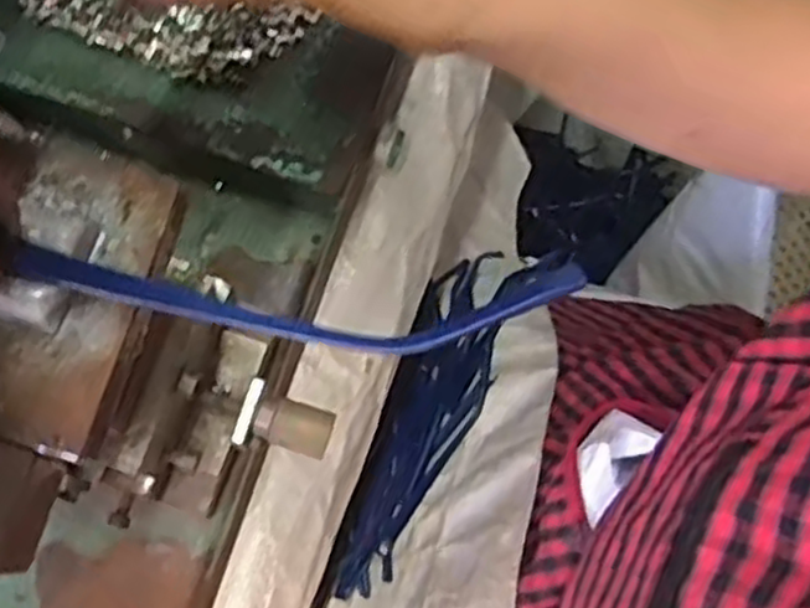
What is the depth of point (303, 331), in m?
0.21
